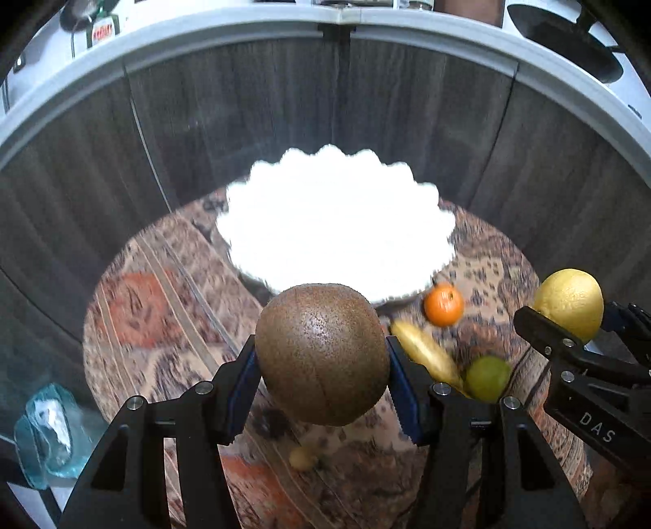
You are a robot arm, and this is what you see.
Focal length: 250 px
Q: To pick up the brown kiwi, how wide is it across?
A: 5.1 cm
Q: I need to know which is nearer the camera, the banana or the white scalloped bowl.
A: the banana
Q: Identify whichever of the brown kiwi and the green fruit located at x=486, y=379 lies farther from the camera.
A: the green fruit
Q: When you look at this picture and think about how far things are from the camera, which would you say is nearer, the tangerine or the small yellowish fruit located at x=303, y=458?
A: the small yellowish fruit
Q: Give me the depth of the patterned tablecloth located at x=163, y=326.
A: 25.0 cm
